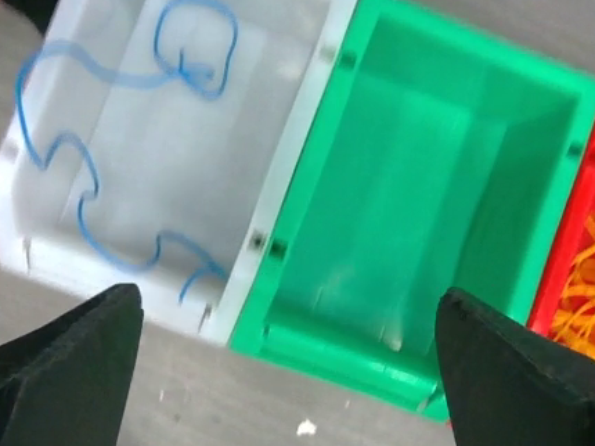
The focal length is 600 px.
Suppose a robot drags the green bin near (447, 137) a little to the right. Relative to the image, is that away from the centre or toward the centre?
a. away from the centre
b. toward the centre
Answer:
a
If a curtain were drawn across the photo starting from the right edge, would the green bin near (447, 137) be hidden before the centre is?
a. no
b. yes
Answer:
b
